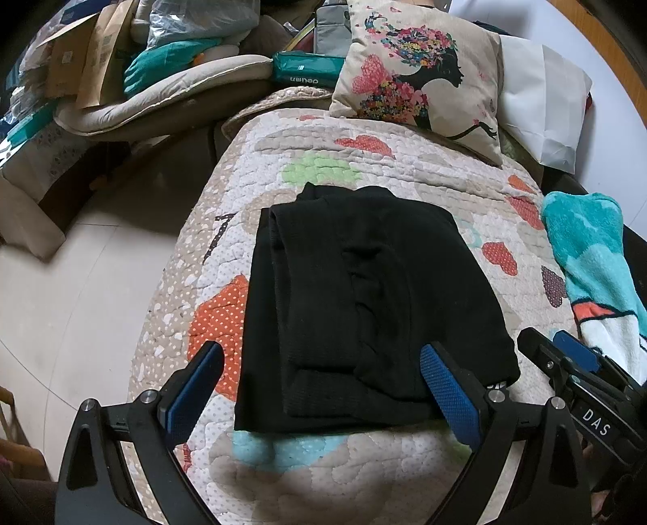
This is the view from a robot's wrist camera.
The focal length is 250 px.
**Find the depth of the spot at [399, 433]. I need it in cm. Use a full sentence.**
Relative to the camera, the spot at [399, 433] sits at a depth of 13.5 centimetres.

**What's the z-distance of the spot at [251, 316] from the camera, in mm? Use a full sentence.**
Measured from the camera, the spot at [251, 316] is 152 millimetres away.

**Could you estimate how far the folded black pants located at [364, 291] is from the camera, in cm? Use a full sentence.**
Measured from the camera, the folded black pants located at [364, 291] is 13.8 centimetres away.

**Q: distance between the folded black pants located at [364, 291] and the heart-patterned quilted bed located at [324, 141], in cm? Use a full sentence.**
The estimated distance from the heart-patterned quilted bed located at [324, 141] to the folded black pants located at [364, 291] is 27.7 centimetres.

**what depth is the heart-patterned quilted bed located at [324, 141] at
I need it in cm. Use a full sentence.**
Seen from the camera, the heart-patterned quilted bed located at [324, 141] lies at a depth of 32.8 centimetres.

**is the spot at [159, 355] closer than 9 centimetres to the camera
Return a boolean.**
false

